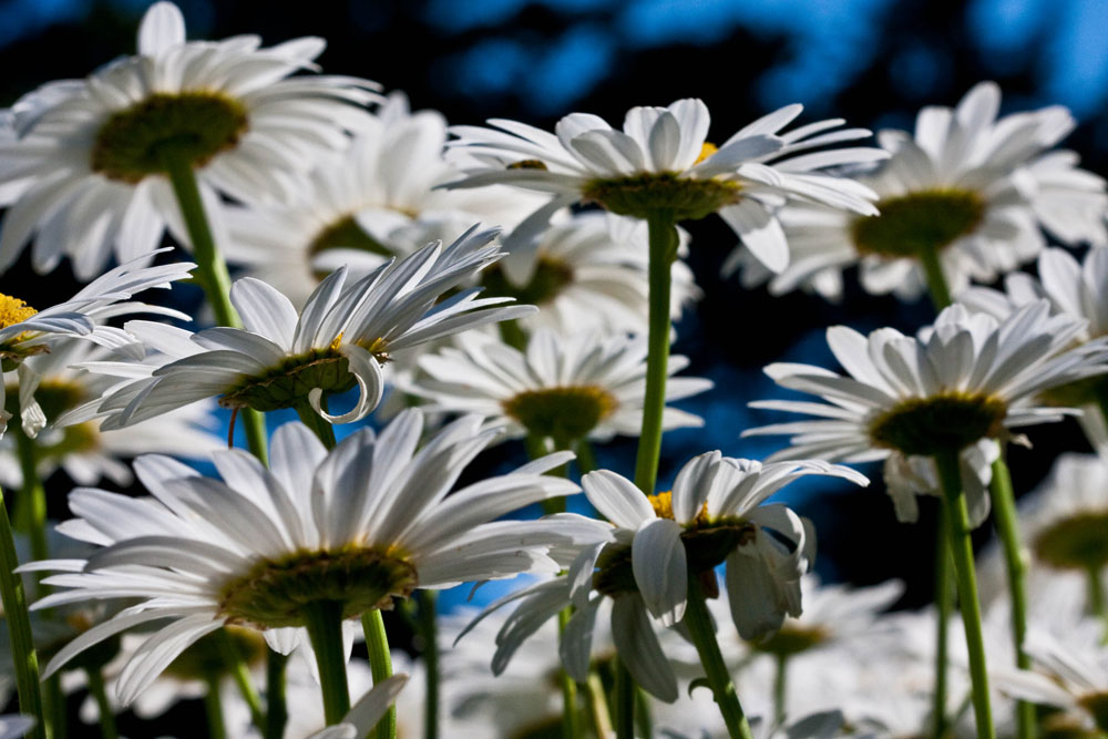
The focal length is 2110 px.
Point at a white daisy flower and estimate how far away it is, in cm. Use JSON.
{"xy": [299, 534], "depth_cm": 28.9}
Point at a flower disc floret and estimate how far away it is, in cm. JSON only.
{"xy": [315, 585], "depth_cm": 29.0}
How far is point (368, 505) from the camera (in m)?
0.288
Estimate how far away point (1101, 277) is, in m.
0.415
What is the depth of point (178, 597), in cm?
28.7
